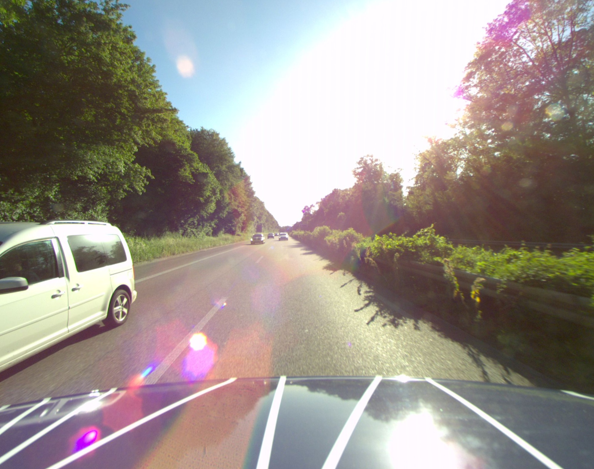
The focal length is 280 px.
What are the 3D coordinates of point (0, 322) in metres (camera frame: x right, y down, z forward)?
(-3.01, 0.89, 2.71)

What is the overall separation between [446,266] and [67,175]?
17.2 meters

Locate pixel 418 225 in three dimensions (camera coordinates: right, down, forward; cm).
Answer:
(1738, -125, 4180)

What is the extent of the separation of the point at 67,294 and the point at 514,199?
31094 mm

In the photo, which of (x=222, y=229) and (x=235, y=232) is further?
(x=235, y=232)

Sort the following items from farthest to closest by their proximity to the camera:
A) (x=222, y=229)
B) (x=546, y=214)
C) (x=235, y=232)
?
(x=235, y=232) > (x=222, y=229) > (x=546, y=214)

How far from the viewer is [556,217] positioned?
20.8 meters

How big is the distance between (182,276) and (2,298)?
878 cm

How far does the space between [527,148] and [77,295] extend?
28918 millimetres

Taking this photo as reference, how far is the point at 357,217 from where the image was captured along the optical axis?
7804 centimetres

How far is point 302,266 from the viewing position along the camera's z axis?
13.4 m

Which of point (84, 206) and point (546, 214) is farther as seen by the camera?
point (546, 214)

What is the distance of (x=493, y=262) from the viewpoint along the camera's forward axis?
21.1 feet

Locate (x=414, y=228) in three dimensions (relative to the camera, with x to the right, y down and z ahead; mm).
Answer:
(17568, -871, 43727)

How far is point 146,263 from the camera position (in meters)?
16.2

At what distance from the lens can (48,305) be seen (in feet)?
10.8

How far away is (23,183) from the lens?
42.1 feet

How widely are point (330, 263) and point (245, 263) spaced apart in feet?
15.0

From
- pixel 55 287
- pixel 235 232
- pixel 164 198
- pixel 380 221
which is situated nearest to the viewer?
pixel 55 287

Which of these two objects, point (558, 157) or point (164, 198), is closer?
point (558, 157)

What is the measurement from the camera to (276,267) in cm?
1327

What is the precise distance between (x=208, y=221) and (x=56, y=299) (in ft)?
132

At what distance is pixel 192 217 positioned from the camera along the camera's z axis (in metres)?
35.5
